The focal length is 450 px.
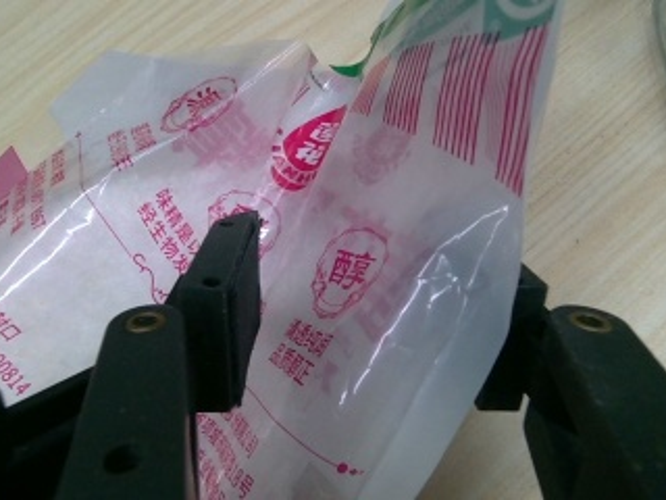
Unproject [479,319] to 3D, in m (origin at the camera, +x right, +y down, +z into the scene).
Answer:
(0.022, 0.011, 0.069)

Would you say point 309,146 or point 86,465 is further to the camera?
point 309,146

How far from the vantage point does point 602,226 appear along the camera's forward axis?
0.126m

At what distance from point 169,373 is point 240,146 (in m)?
0.090

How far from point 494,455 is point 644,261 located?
2.52 inches

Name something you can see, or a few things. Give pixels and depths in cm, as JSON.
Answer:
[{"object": "pink pouch", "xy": [188, 238], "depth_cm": 12.3}]

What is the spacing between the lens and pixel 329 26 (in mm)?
164

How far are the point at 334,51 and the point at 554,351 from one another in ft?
0.423

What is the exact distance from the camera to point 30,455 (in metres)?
0.057

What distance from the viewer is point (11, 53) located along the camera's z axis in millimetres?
177

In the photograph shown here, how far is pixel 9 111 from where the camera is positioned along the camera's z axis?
0.541 ft

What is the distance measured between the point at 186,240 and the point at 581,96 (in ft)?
0.415

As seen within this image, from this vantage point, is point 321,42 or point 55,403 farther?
point 321,42

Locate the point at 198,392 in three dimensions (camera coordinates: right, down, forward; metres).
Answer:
(-0.022, 0.023, 0.072)

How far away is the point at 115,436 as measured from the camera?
0.152 feet

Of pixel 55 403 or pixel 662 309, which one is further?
pixel 662 309

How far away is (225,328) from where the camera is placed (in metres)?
0.069

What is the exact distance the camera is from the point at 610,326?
6.9cm
